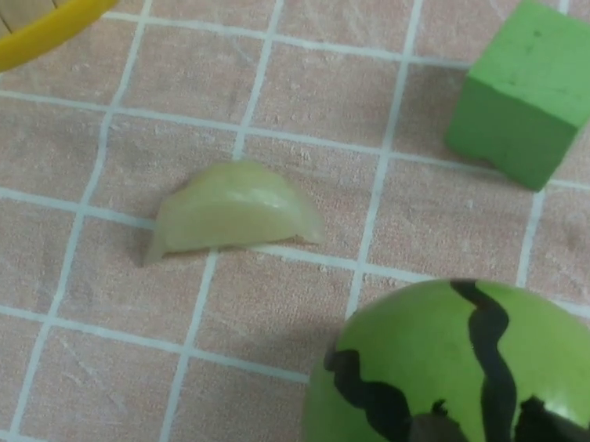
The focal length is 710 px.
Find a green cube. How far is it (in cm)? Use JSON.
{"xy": [544, 73], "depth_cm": 20.2}
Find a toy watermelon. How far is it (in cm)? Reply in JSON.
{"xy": [464, 347], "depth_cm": 15.0}
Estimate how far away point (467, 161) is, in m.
0.234
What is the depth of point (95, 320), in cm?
23.8
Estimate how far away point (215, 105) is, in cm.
25.3
